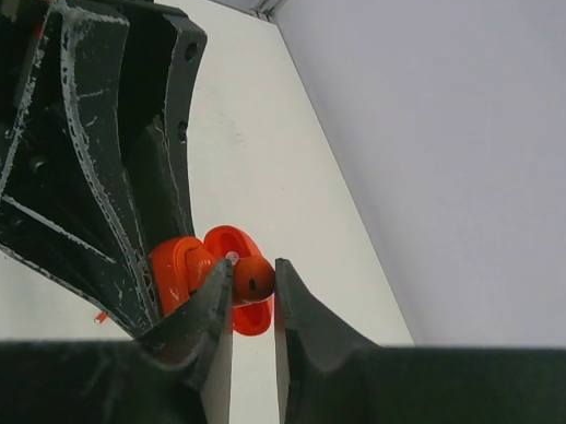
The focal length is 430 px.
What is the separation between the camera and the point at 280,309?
10.2 cm

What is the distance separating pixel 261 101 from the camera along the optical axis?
0.69 m

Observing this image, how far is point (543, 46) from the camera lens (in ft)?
1.92

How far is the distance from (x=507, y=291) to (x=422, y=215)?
0.17 metres

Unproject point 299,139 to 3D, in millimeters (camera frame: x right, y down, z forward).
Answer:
(27, -122, 719)

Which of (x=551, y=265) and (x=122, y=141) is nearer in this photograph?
(x=122, y=141)

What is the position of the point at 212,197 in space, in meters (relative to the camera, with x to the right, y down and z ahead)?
(-0.088, -0.018, 0.522)

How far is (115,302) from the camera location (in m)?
0.17

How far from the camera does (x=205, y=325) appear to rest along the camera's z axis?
86 millimetres

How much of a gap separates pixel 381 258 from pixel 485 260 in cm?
16.8

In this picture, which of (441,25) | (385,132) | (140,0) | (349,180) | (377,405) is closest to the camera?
(377,405)

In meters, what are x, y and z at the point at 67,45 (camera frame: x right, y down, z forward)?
(-0.063, -0.049, 0.120)

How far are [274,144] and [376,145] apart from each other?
19.3 centimetres

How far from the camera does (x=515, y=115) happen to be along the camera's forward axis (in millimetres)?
611

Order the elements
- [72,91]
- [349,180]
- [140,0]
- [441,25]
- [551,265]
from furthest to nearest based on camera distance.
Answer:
[349,180] > [441,25] > [551,265] > [140,0] > [72,91]

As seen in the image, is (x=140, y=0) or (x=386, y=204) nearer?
(x=140, y=0)

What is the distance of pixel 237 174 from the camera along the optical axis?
572mm

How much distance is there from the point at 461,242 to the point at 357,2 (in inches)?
17.50

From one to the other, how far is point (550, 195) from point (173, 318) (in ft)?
2.08

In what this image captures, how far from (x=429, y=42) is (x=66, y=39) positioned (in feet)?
2.19

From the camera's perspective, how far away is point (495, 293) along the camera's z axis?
64.2cm

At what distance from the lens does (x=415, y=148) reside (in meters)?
0.70

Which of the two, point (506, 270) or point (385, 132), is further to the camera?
point (385, 132)
